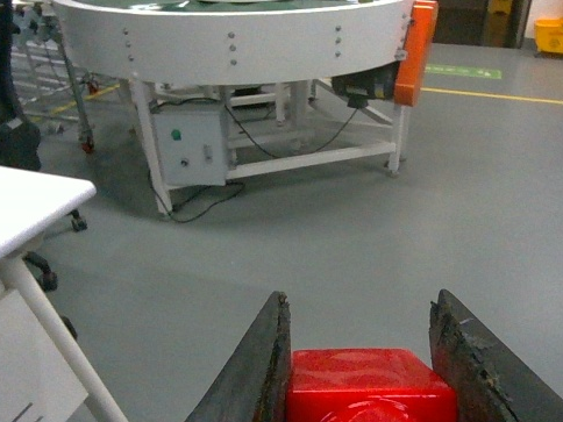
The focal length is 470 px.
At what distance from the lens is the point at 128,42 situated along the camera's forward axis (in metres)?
1.659

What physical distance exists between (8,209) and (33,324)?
0.759ft

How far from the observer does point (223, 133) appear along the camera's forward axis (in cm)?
186.8

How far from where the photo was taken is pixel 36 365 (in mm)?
796

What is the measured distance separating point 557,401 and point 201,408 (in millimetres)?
52

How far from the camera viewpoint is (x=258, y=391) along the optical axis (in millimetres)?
69

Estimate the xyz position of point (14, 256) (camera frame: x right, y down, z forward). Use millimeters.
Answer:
(-410, 71, 747)

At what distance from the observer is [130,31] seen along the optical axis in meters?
1.636

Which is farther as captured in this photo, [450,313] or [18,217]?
[18,217]

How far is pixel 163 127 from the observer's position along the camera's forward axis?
1819 mm

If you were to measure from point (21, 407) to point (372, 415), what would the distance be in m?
0.871

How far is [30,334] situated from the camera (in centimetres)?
78.8

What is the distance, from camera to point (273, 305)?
0.308 ft

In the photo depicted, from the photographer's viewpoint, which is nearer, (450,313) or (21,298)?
(450,313)

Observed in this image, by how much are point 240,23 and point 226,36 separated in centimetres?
6.3

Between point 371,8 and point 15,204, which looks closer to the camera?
point 15,204

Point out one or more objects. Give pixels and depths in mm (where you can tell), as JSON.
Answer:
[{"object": "red block", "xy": [370, 409], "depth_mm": 76}, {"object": "grey floor", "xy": [540, 195]}]

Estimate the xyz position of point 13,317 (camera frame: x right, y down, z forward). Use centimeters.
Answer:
(-42.1, 16.9, 76.3)
